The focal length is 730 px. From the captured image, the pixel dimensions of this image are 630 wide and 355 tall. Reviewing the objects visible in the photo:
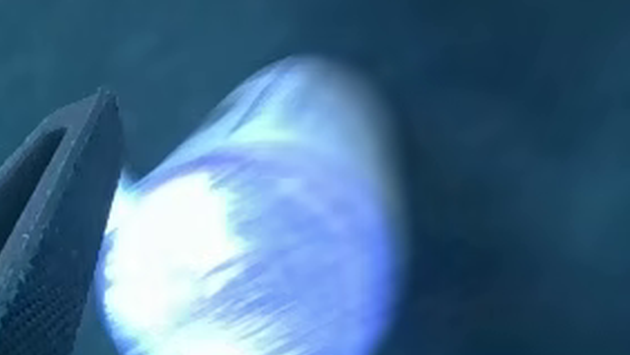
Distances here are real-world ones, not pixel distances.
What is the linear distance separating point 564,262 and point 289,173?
0.15 metres

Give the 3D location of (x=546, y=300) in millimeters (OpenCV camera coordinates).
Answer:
(88, 46, 274)

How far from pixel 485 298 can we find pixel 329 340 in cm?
13.0

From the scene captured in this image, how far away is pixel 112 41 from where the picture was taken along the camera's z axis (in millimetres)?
266

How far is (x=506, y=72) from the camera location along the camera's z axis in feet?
0.82

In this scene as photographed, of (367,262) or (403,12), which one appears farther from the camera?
(403,12)

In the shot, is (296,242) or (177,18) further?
(177,18)

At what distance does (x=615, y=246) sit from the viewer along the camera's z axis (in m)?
0.26

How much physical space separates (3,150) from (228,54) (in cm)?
10.1

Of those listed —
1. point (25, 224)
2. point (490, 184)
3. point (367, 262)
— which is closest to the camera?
point (25, 224)

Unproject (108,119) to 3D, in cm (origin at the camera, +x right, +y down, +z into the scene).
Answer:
(-3.4, -1.0, 11.9)

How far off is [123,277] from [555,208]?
0.532 ft

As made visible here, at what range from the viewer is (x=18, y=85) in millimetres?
277

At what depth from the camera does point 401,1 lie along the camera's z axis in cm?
24.7

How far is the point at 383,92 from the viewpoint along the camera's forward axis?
25.8 cm

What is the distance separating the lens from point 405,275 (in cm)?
28.0

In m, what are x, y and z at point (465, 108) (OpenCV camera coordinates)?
(0.054, -0.025, 0.256)

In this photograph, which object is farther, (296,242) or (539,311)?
(539,311)

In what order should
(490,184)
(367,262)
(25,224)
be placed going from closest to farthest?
(25,224)
(367,262)
(490,184)

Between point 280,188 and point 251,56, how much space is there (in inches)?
4.59

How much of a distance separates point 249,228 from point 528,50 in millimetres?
135

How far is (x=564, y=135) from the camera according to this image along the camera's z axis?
0.25 metres

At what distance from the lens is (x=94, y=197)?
4.38 inches
